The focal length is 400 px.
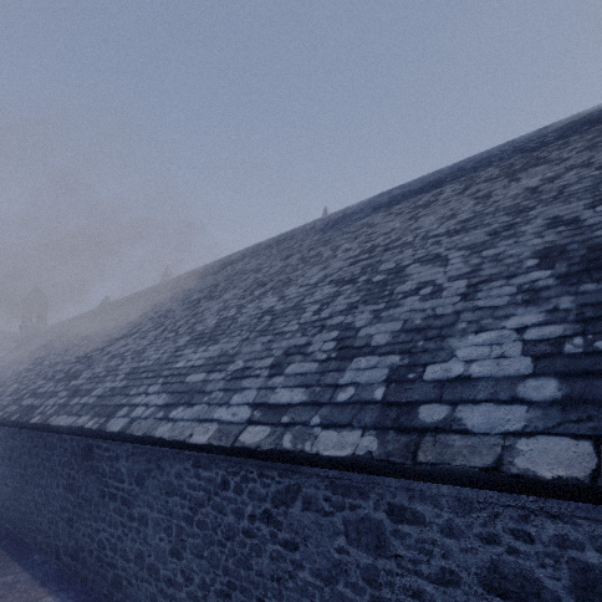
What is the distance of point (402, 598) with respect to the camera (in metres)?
3.34

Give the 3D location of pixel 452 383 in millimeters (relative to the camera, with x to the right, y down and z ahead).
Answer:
(1446, 807, 3848)

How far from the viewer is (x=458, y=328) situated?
4.52 m

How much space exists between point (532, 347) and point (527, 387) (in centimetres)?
52

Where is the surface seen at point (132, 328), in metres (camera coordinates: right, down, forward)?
(-6.07, 1.04, 14.08)

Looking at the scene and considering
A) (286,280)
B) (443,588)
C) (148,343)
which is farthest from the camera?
(148,343)

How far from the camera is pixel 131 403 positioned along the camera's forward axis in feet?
25.2

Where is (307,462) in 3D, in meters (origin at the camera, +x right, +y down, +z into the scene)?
(0.06, 1.65, 4.00)

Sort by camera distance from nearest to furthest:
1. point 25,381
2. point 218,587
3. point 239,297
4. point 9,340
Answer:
point 218,587 → point 239,297 → point 25,381 → point 9,340

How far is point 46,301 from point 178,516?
35403mm

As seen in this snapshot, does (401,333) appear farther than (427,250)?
No

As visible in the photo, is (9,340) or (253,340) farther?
(9,340)

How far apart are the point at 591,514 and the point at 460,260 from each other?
378 centimetres

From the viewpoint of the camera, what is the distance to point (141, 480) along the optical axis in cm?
638

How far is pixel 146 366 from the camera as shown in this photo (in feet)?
30.2

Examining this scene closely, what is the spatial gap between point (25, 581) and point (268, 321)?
22.9ft

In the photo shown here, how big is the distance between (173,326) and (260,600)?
7.77m

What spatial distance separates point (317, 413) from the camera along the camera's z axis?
448cm

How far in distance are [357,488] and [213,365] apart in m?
4.10

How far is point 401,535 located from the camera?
343 cm

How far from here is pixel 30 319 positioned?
108 feet

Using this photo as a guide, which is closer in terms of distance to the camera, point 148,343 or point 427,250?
point 427,250

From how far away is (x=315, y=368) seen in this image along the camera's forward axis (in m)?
5.33
